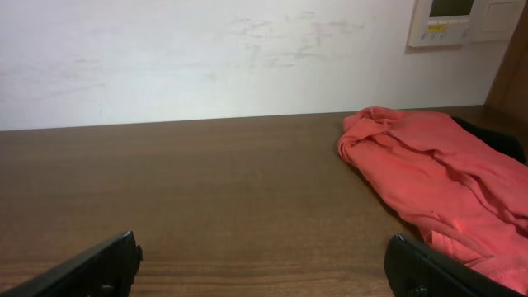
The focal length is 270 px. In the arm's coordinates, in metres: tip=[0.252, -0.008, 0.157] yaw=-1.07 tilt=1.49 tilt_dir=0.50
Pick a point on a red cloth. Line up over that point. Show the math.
Red cloth: pixel (450, 182)
Spot straight below the gripper: below the image
Error right in the image ≈ 0.253 m
Error up in the image ≈ 0.233 m
Image right, in the arm's axes = (cos(yaw), sin(yaw)) = (cos(-1.07), sin(-1.07)) = (0.480, -0.877)
Image up, in the arm's axes = (-sin(yaw), cos(yaw)) = (0.877, 0.480)
Move = error right * image right + error up * image up = 0.253 * (0.480, -0.877) + 0.233 * (0.877, 0.480) = (0.326, -0.110) m
Target = tip + move = (0.252, -0.008) + (0.326, -0.110) = (0.578, -0.118) m
Length of the move = sqrt(0.326^2 + (-0.110)^2) = 0.344 m
Lined up before the move (within 0.02 m)? 0.344 >= 0.02, so no
